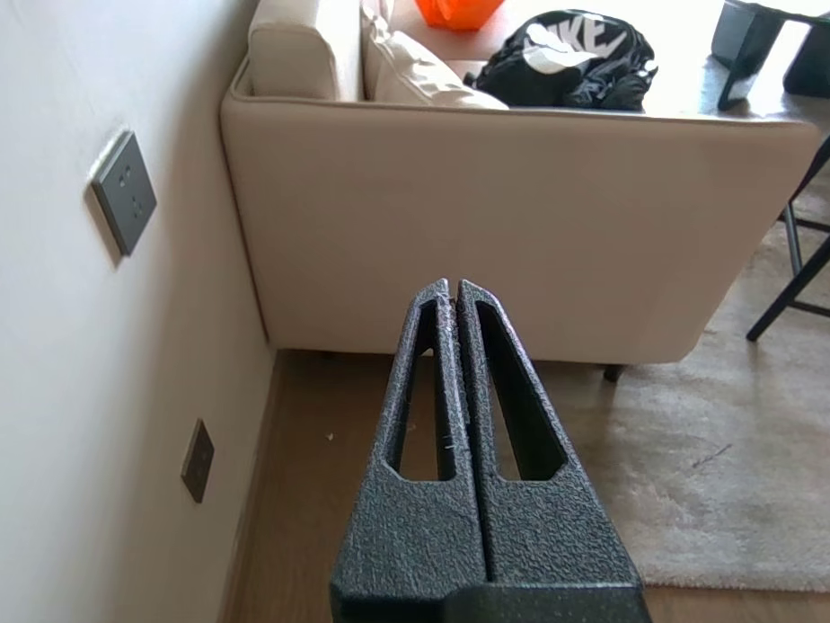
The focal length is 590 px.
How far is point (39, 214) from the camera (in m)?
0.407
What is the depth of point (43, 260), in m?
0.414
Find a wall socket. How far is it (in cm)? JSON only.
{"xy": [200, 450], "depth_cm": 77.3}
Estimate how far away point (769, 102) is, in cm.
224.4
